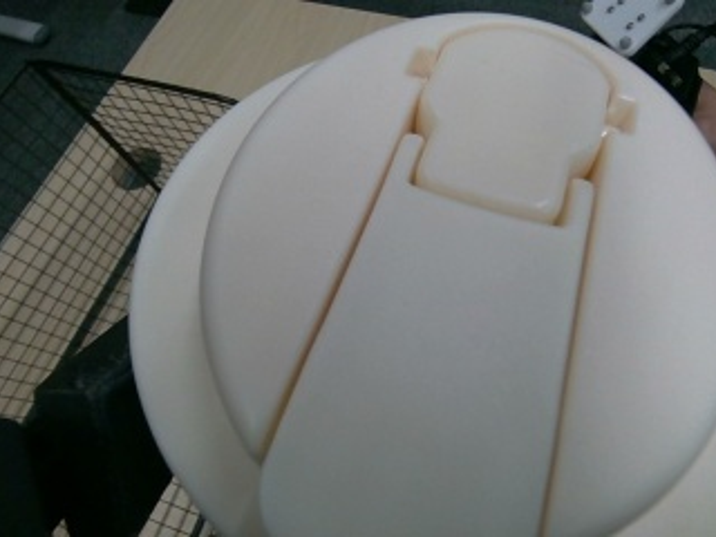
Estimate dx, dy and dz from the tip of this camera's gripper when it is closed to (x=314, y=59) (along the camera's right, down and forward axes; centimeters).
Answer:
(-6.2, -22.5, 39.5)

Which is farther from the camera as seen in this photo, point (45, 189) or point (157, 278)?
point (45, 189)

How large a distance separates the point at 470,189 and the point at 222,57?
1.770ft

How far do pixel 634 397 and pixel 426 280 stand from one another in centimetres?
2.6

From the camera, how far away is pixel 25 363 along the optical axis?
0.41 meters

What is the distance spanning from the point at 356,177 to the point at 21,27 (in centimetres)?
197.0

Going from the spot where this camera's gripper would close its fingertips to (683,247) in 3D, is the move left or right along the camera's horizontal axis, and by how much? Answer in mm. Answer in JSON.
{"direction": "right", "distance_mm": 22}

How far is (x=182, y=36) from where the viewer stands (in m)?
0.55

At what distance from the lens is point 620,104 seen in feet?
0.22

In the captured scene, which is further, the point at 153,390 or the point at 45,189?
the point at 45,189

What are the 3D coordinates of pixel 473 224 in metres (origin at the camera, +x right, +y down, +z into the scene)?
(0.014, -0.005, 0.059)

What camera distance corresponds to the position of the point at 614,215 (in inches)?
2.33

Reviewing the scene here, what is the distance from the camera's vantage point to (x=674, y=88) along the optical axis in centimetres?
29.1

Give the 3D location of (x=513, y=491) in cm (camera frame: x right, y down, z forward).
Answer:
(1.6, 2.3, 4.8)

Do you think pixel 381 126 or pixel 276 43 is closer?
pixel 381 126

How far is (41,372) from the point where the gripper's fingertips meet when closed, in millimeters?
415

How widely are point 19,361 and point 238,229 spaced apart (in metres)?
0.45

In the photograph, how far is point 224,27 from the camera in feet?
1.79

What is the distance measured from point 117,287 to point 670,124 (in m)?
0.45

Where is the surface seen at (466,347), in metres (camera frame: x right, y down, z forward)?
(0.012, 0.009, 0.054)

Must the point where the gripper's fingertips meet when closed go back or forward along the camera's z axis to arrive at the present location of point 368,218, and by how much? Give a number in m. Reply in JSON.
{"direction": "back", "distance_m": 0.051}

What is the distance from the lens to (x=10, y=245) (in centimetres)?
47.1

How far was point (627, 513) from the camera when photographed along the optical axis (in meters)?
0.05

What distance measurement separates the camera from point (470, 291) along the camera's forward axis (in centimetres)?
5.6

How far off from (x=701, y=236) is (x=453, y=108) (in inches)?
1.42
